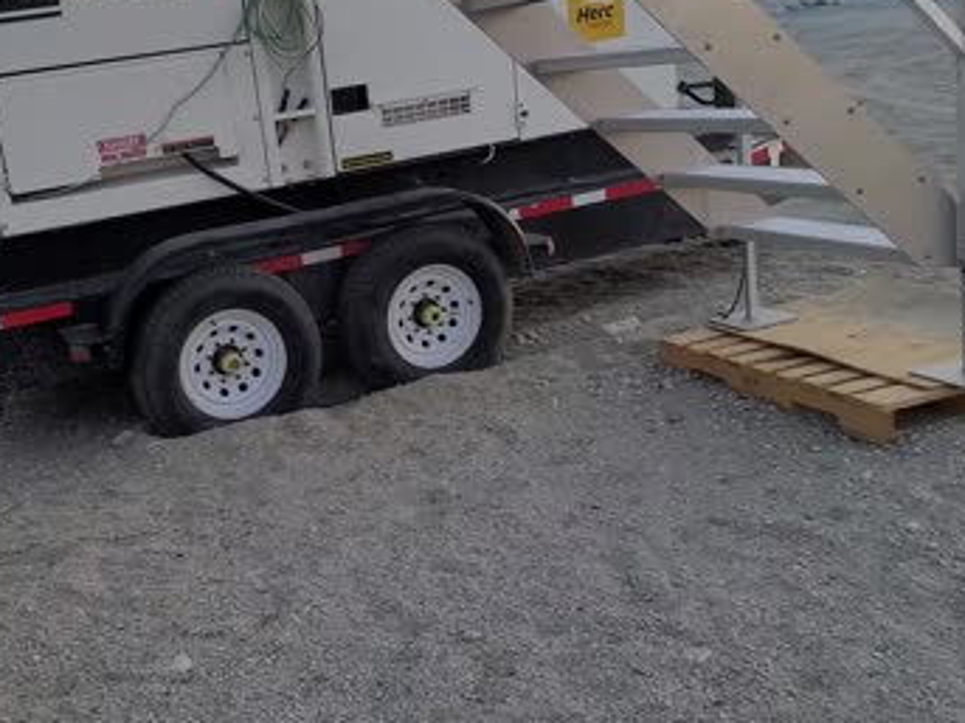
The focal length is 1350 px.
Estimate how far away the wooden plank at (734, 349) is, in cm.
609.0
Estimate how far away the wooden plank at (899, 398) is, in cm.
520.3
